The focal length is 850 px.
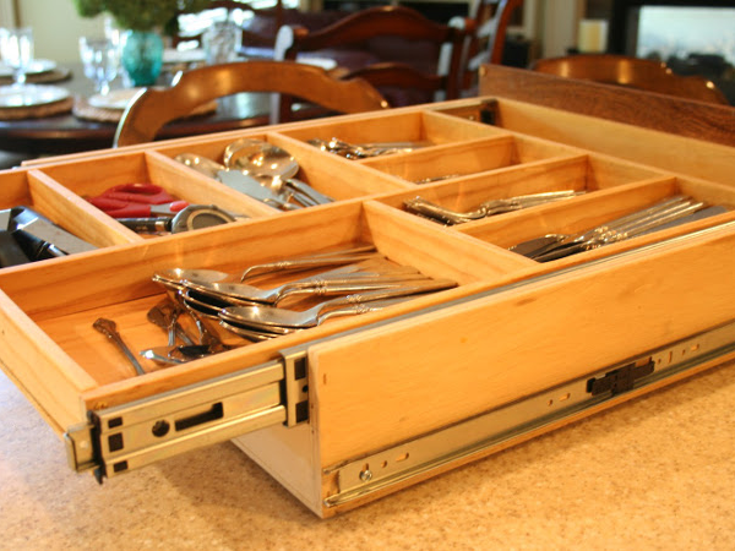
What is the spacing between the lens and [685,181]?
97cm

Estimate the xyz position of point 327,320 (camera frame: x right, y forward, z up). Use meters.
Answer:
(-0.03, 0.73, -0.04)

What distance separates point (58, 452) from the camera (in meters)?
0.72

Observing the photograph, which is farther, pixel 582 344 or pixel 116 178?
pixel 116 178

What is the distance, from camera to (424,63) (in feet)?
15.5

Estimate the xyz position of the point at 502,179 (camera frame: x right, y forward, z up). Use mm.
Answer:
(163, 1036, 116)

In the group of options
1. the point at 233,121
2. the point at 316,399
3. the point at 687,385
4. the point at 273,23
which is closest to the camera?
the point at 316,399

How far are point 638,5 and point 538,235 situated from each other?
15.9ft

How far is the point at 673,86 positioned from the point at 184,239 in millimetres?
1168

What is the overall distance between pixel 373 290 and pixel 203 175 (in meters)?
0.36

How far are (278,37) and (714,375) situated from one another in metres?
1.56

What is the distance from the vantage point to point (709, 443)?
73 centimetres

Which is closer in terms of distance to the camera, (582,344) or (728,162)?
(582,344)

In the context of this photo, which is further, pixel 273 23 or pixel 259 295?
pixel 273 23

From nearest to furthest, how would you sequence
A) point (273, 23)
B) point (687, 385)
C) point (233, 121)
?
point (687, 385) → point (233, 121) → point (273, 23)

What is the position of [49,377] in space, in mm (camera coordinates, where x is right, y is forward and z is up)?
(-212, 564, -68)

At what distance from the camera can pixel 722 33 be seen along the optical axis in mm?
4997

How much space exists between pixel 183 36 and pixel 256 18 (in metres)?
1.30

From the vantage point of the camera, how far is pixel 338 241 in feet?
2.98

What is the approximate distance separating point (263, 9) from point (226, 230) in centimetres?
347

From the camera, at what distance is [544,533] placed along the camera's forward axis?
2.03 ft

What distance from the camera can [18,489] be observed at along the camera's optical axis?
0.67 meters

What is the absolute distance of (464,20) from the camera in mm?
2486
